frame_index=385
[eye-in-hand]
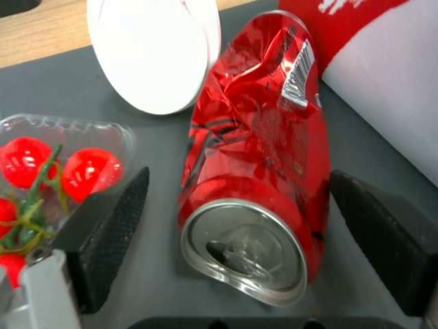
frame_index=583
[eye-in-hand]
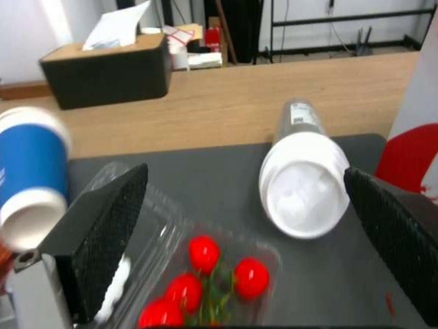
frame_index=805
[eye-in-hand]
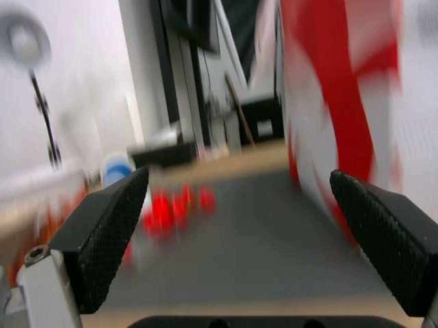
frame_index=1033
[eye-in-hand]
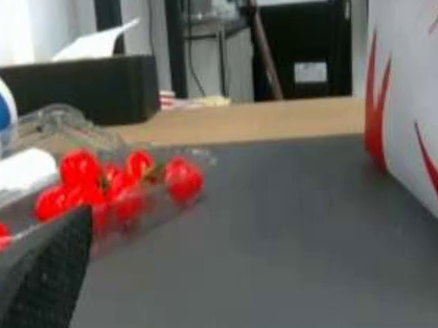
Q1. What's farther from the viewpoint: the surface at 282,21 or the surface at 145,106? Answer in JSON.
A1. {"answer": "surface at 282,21"}

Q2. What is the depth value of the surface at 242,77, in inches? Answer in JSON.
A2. {"answer_in": 103.8}

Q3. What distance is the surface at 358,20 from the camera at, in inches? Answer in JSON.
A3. {"answer_in": 106.3}

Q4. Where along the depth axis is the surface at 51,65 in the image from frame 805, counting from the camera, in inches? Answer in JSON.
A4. {"answer_in": 35.4}

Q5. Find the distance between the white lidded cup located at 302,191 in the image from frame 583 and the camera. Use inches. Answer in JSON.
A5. {"answer_in": 9.0}

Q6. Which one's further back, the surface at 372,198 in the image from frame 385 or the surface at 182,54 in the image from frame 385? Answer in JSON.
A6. {"answer": "surface at 182,54 in the image from frame 385"}

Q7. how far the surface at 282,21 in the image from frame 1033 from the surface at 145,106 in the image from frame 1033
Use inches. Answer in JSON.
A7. {"answer_in": 81.2}

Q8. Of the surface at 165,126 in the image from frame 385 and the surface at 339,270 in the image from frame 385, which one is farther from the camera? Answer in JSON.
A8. {"answer": "surface at 165,126 in the image from frame 385"}

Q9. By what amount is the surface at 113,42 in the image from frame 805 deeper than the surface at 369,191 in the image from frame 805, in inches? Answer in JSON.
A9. {"answer_in": 29.2}

